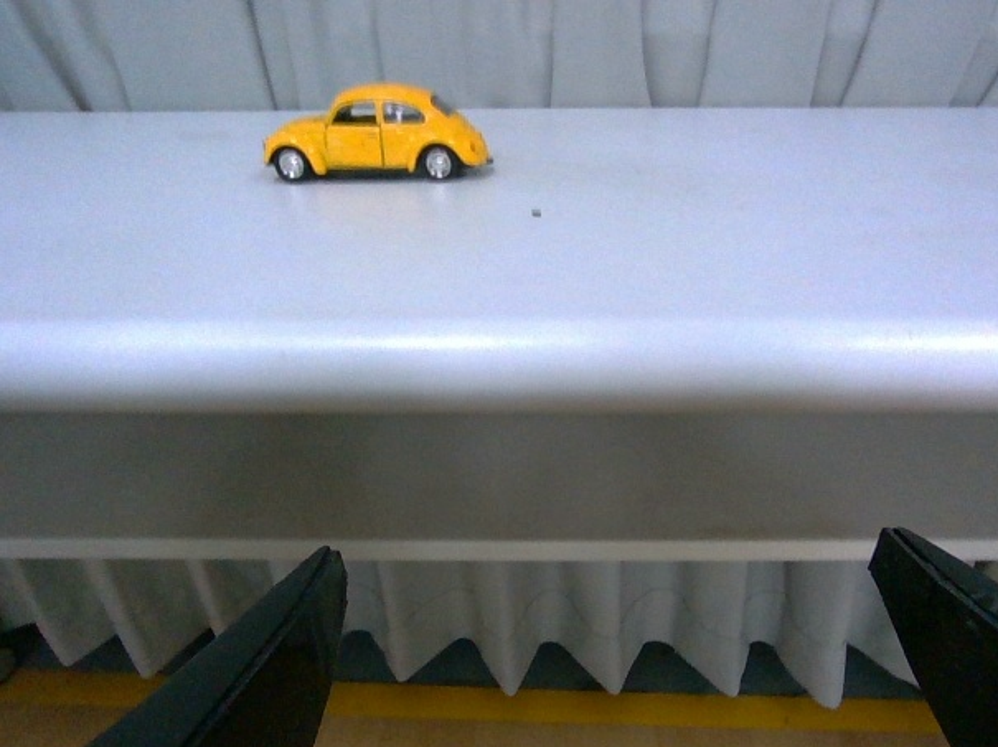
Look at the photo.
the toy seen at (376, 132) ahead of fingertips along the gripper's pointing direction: 0.325 metres
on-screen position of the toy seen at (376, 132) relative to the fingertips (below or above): Above
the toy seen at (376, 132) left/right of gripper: Left
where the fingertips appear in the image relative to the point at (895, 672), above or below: Above
